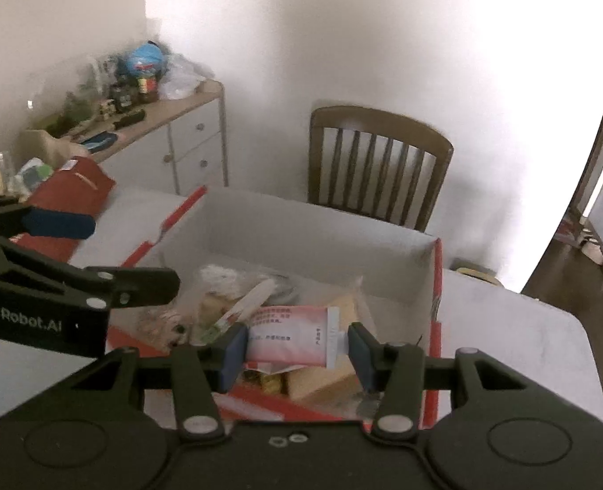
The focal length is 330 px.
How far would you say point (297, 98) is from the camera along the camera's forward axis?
1.017 meters

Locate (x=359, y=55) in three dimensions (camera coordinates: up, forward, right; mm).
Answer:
(573, 868, 176)

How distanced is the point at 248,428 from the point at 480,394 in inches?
2.06

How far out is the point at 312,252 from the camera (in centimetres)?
38.7

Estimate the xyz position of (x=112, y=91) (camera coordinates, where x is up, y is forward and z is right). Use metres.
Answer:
(0.494, 0.844, -0.601)

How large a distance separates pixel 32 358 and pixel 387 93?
105.4cm

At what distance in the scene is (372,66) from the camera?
878 millimetres

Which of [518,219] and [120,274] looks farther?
[518,219]

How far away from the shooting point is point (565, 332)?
0.357 metres

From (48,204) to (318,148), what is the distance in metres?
0.818

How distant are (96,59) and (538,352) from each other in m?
1.260

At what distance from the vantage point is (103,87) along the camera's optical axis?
81.7 cm

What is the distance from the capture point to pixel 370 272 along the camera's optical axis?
37.7 centimetres

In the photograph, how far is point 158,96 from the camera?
3.188 feet

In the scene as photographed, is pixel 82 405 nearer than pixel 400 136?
Yes

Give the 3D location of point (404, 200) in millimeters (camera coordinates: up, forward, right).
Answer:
(151, 1057, 344)

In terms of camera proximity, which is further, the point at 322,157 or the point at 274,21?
the point at 322,157

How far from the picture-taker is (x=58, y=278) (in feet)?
0.322

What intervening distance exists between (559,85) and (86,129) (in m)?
1.400

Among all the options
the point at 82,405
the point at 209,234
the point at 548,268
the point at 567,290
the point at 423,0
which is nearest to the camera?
the point at 82,405

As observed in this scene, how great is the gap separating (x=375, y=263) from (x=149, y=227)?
35.0 centimetres

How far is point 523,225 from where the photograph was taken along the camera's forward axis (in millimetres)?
998

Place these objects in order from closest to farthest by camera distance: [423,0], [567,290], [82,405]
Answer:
[82,405] < [423,0] < [567,290]
